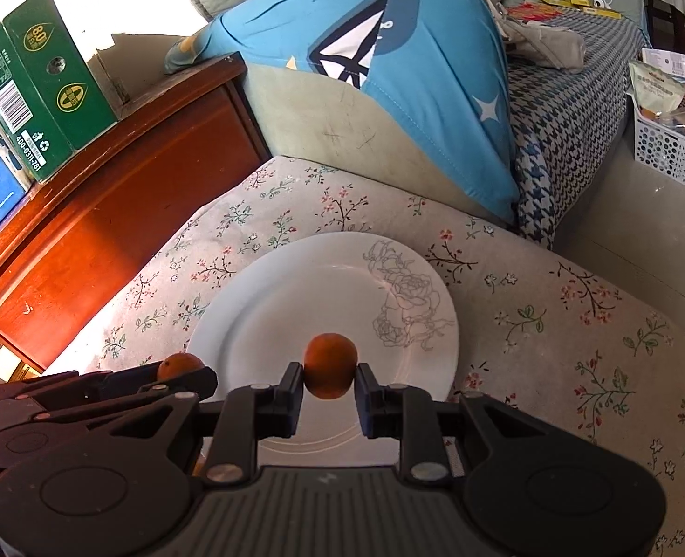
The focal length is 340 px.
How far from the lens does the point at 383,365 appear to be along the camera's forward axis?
213 mm

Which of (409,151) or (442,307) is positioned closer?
(442,307)

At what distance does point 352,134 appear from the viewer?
0.314m

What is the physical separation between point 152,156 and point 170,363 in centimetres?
28.0

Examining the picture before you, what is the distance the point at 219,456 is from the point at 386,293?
19.6cm

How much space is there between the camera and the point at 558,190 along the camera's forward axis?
40.4 cm

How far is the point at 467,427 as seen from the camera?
7.8 centimetres

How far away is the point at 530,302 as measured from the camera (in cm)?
20.8

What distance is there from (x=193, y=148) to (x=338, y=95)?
0.668 feet

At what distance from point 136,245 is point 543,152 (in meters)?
0.493

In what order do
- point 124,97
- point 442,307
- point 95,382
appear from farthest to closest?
point 124,97
point 442,307
point 95,382

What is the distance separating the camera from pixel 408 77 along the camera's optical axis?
215 mm

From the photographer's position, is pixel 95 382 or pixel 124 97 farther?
pixel 124 97

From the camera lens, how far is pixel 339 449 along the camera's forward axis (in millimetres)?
181

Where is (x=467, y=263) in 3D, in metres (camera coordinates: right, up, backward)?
(0.092, 0.012, -0.243)

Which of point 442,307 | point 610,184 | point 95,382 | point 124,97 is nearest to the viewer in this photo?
point 95,382

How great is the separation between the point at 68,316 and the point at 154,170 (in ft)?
0.720

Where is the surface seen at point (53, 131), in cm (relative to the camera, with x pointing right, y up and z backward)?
(-29.2, 15.5, -23.8)

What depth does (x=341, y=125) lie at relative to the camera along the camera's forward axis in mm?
315

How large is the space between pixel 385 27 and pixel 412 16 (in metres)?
0.024

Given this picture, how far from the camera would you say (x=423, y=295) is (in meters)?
0.227

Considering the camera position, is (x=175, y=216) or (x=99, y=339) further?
(x=175, y=216)

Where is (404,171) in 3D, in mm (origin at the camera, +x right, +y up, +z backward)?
(56, 96, -298)
